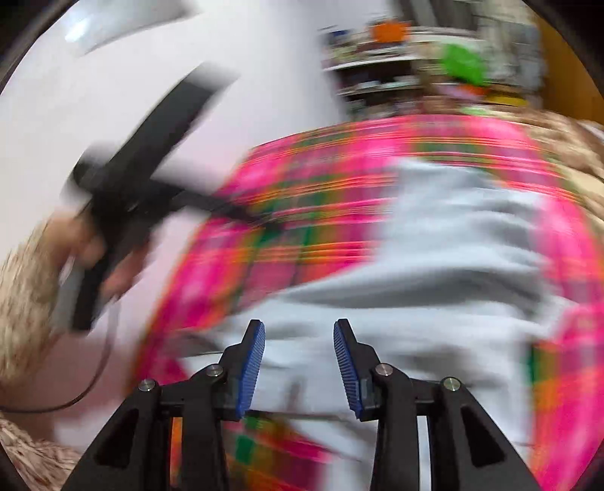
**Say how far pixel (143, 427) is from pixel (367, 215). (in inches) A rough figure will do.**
Close to 12 in.

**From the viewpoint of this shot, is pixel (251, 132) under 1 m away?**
yes

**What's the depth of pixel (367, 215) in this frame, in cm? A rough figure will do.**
Close to 30 cm.

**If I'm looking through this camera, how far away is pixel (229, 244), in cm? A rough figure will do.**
Looks like 38 cm.

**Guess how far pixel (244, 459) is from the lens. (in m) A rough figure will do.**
That's 0.17 m.

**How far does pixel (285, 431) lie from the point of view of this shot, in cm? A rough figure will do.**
Close to 18 cm.

